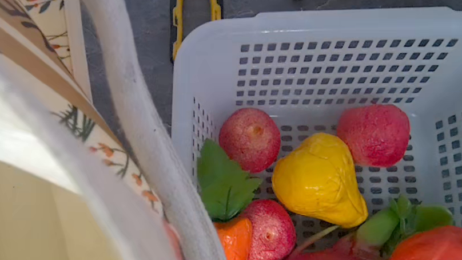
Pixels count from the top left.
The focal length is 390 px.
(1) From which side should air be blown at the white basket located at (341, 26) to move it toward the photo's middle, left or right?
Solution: right
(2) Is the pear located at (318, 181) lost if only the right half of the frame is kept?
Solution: no
